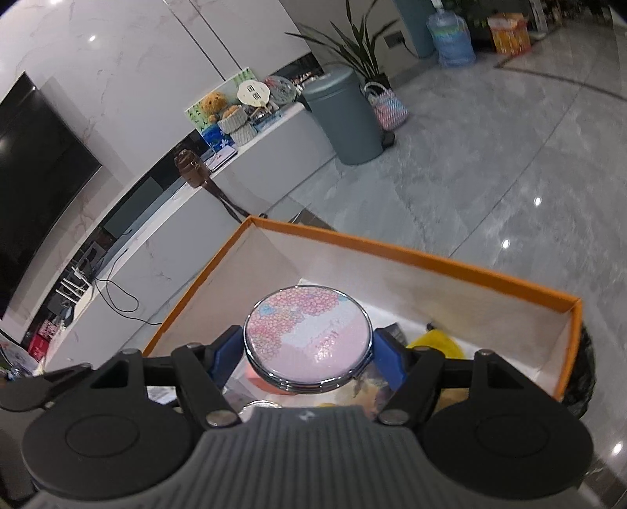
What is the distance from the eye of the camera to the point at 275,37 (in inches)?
45.79

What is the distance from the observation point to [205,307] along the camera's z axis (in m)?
0.28

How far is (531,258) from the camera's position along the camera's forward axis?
0.61 metres

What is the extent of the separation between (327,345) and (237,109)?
1.29 m

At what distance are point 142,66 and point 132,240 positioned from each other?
2.839ft

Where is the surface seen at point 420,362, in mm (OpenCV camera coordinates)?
(35, 32, 85)

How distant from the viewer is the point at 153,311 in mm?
1320

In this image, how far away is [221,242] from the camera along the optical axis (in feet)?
4.36

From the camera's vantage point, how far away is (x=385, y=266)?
210 mm

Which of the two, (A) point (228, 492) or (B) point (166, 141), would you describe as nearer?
(A) point (228, 492)

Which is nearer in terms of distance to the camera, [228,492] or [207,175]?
[228,492]

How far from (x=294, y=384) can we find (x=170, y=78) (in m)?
1.47

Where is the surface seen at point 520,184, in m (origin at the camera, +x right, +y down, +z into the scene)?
(0.684, -0.257, 0.748)

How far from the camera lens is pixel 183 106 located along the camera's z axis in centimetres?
116.4

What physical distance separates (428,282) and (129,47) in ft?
4.98

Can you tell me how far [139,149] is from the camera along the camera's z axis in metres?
1.16

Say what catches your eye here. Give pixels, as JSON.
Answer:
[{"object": "round pink floral compact mirror", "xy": [308, 337]}]

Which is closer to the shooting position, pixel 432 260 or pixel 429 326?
pixel 432 260
